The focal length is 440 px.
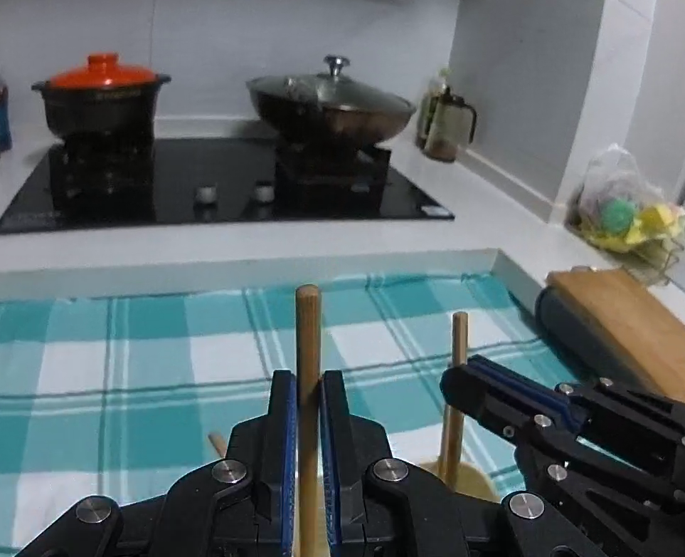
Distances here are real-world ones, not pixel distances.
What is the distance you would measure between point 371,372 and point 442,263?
0.254 m

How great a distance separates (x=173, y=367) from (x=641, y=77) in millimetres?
1048

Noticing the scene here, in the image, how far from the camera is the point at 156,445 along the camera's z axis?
352 millimetres

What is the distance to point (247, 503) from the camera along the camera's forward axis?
0.246 feet

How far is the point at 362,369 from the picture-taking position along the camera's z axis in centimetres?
49.0

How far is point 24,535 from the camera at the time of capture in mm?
237

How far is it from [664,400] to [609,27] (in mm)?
840

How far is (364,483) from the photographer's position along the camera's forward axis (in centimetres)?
8.0

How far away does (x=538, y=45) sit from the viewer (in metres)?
0.797

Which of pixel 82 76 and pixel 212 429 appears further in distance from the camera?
pixel 82 76

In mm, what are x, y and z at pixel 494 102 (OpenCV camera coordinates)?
(376, -422, 968)

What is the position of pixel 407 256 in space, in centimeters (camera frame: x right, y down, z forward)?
(9.5, -3.1, 63.6)

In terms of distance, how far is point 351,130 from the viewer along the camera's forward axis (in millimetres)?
707

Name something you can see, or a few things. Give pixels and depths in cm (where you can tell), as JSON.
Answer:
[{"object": "lidded steel wok", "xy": [331, 104], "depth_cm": 65.5}, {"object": "black glass hob", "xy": [221, 185]}, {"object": "teal-and-white checked cloth", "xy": [21, 407], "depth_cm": 33.8}, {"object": "orange lid", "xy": [102, 76], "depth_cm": 57.1}, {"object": "upright round wooden chopstick", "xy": [306, 441]}, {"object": "wooden cutting board", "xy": [641, 328], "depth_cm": 51.9}]

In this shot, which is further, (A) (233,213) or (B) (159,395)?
(A) (233,213)

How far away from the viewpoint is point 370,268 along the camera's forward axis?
2.041 ft

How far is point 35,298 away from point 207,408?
27.8 centimetres

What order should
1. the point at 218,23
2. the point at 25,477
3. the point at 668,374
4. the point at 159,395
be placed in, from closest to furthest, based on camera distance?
the point at 25,477
the point at 159,395
the point at 668,374
the point at 218,23
